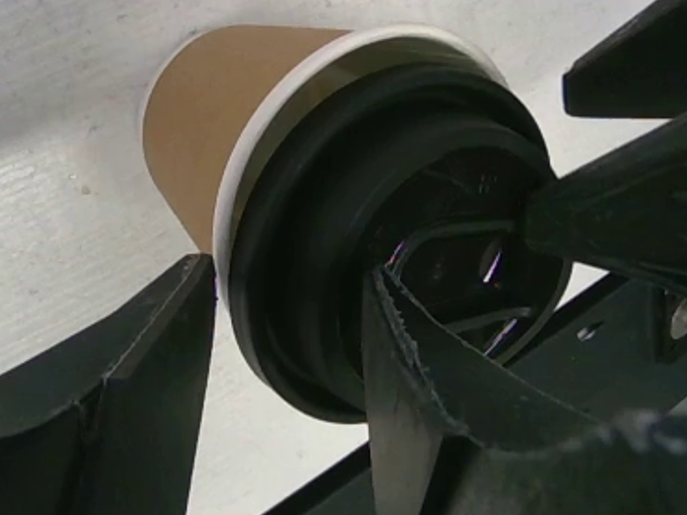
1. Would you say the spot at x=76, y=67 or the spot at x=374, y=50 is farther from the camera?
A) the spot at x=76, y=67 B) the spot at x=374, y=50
A) the spot at x=76, y=67
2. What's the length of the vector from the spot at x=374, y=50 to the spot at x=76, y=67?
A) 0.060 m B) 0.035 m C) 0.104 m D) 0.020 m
C) 0.104 m
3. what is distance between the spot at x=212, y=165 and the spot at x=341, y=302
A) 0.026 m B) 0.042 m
B) 0.042 m
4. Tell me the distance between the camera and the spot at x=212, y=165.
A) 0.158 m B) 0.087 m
A) 0.158 m
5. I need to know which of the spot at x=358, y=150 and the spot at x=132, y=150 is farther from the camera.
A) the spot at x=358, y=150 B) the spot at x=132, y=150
B) the spot at x=132, y=150
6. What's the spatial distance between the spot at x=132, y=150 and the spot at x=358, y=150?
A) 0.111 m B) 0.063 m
A) 0.111 m
